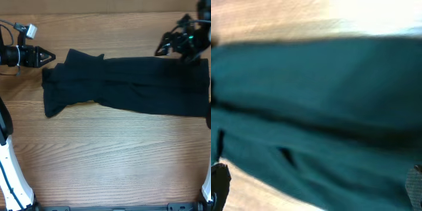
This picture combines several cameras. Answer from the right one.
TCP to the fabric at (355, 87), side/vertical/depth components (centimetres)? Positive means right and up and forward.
[+3.3, +1.2, +9.4]
